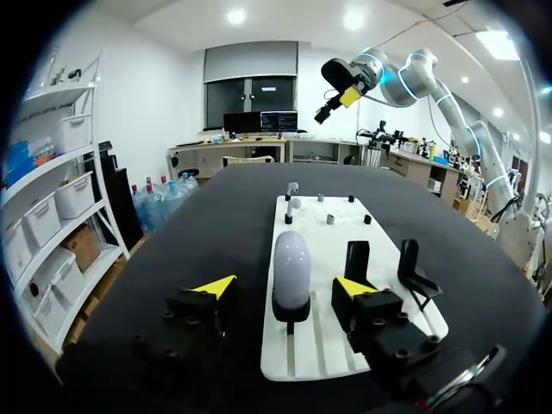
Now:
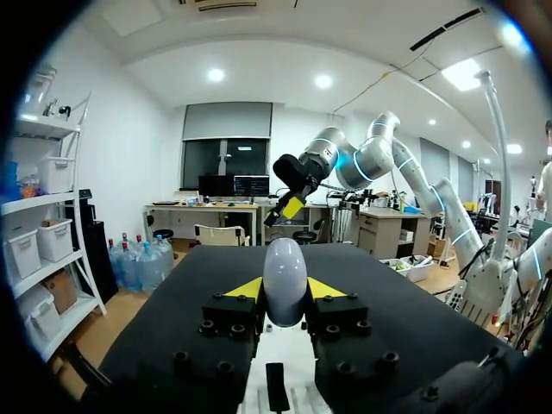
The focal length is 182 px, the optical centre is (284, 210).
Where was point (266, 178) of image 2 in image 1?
[294, 113]
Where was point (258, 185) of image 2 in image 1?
[285, 120]
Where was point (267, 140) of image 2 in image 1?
[294, 77]
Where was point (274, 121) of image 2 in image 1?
[301, 59]
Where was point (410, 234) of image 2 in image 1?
[437, 184]
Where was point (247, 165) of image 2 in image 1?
[273, 104]
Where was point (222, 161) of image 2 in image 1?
[248, 99]
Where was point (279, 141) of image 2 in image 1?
[307, 80]
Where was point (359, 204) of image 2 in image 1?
[389, 144]
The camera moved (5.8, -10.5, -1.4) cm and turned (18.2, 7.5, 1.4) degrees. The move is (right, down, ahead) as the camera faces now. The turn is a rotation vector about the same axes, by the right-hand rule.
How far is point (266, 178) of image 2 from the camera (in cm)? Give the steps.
Same point in image 1: (294, 113)
Lens distortion: too large to triangulate
Depth by eye: about 269.3 cm
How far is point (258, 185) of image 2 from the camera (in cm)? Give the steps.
Same point in image 1: (285, 120)
Lens distortion: too large to triangulate
Depth by eye: about 268.6 cm
